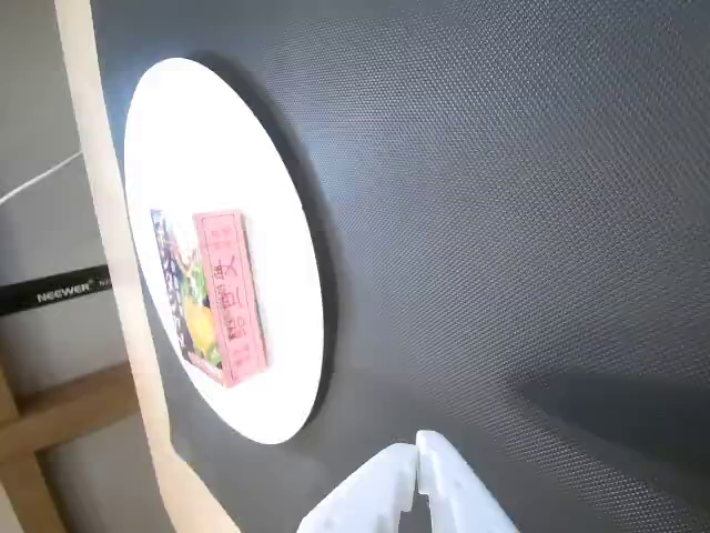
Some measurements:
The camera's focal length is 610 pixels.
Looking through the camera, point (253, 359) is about 21.6 cm away.
